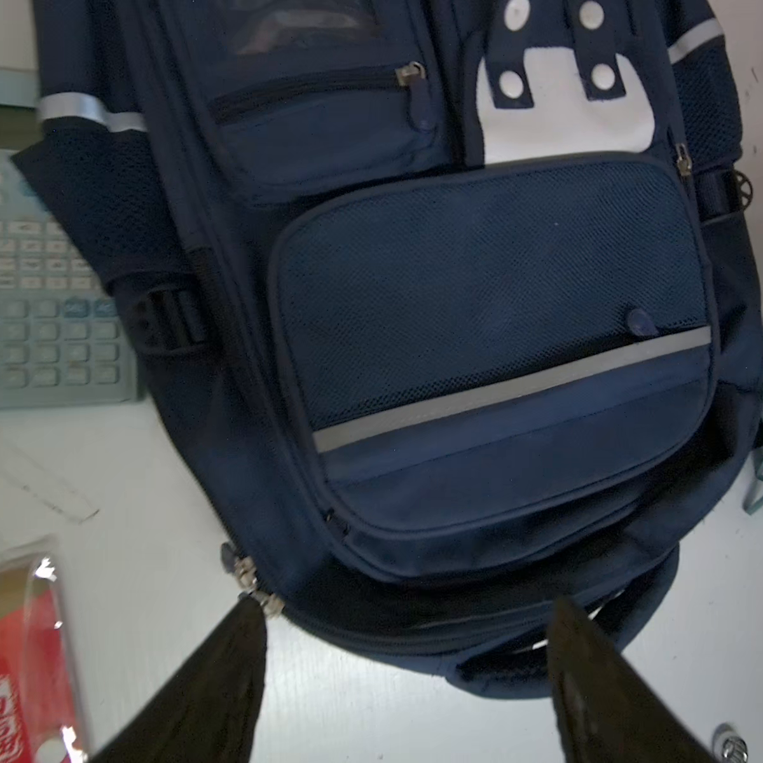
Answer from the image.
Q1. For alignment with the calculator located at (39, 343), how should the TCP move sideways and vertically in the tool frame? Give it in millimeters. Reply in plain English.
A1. The gripper is lined up with the calculator once it moves 189 millimetres left and 6 millimetres up.

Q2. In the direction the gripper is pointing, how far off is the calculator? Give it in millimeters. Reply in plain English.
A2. Measured along the approach axis, the fingertips are short of the calculator by 139 millimetres.

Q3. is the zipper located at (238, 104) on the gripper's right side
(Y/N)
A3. N.

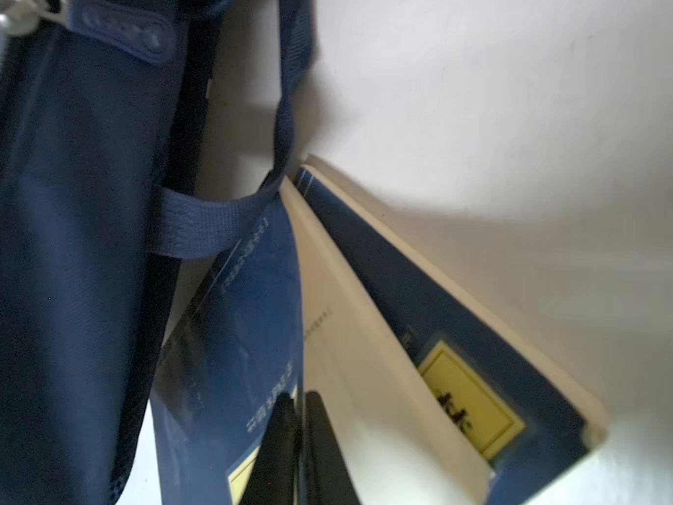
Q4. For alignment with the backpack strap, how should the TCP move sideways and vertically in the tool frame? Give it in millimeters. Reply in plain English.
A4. The gripper is lined up with the backpack strap once it moves 39 millimetres left and 28 millimetres up.

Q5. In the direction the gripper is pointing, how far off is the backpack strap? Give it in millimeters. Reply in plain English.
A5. Measured along the approach axis, the fingertips are short of the backpack strap by 57 millimetres.

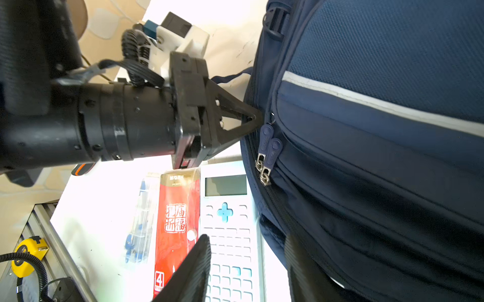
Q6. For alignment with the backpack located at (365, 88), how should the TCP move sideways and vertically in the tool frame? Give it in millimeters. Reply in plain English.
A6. The gripper is lined up with the backpack once it moves 92 millimetres right and 68 millimetres up.

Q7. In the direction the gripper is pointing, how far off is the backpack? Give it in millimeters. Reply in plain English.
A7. Measured along the approach axis, the fingertips are short of the backpack by 75 millimetres.

